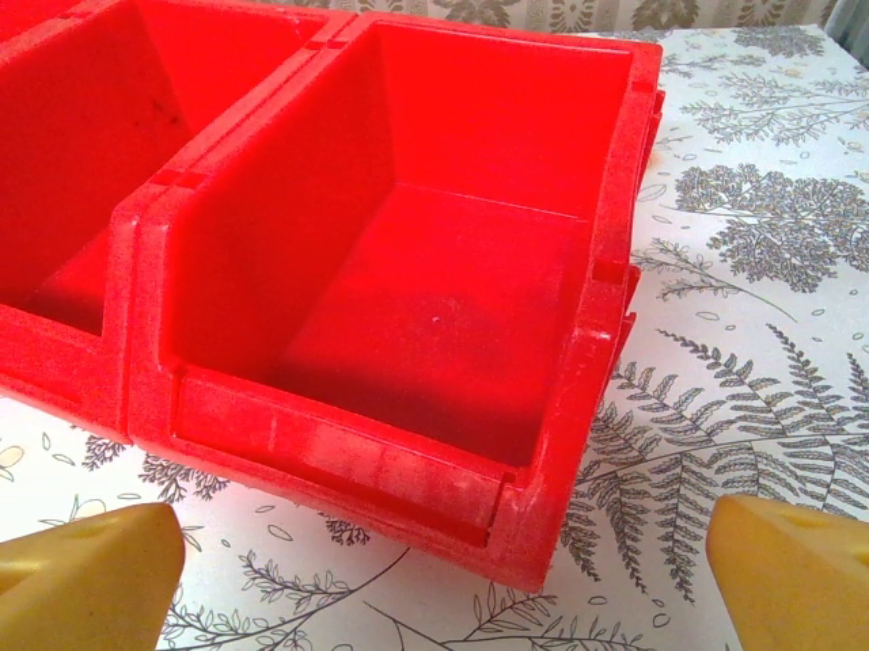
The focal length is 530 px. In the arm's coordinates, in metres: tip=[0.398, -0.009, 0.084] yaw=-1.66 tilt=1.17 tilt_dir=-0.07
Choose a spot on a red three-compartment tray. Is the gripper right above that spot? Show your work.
Red three-compartment tray: at (315, 247)
Spot straight below the gripper: (453, 621)
Error right in the picture ≈ -0.049 m
Error up in the picture ≈ 0.124 m
Picture right, in the arm's axes = (cos(yaw), sin(yaw)) = (cos(-1.66), sin(-1.66)) = (-0.089, -0.996)
Picture up, in the arm's axes = (-sin(yaw), cos(yaw)) = (0.996, -0.089)
Move = error right × picture right + error up × picture up = -0.049 × (-0.089, -0.996) + 0.124 × (0.996, -0.089) = (0.128, 0.038) m
Target = tip + move = (0.398, -0.009) + (0.128, 0.038) = (0.526, 0.029) m
Length of the move = √(0.128² + 0.038²) = 0.134 m
Lined up (within 0.02 m)? 0.134 ≥ 0.02, so no
